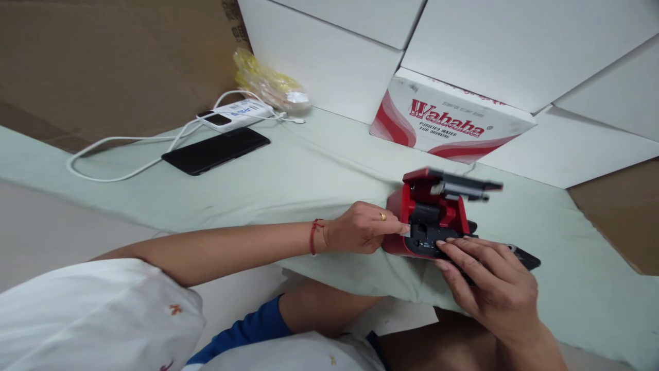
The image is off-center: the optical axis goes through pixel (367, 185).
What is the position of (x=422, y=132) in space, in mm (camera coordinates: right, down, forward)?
(146, -185, 430)

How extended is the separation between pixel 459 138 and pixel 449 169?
115mm

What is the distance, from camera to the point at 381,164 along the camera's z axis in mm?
424

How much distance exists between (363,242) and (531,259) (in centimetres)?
36.7

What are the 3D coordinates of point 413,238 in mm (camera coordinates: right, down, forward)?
(63, 95, 222)

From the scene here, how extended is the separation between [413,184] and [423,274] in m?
0.205

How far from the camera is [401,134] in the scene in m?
0.454

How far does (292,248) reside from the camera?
0.215 meters

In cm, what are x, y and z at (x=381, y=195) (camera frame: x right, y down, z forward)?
(3.0, 2.6, 35.3)

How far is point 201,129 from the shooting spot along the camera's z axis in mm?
349

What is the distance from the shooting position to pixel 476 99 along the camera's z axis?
0.350 meters

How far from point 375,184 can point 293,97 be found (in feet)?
1.065

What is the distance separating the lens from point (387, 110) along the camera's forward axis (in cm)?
39.2

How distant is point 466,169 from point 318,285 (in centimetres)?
54.1

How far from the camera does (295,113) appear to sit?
0.439 m

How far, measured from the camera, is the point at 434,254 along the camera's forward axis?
0.707 ft

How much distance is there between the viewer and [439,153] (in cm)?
48.8
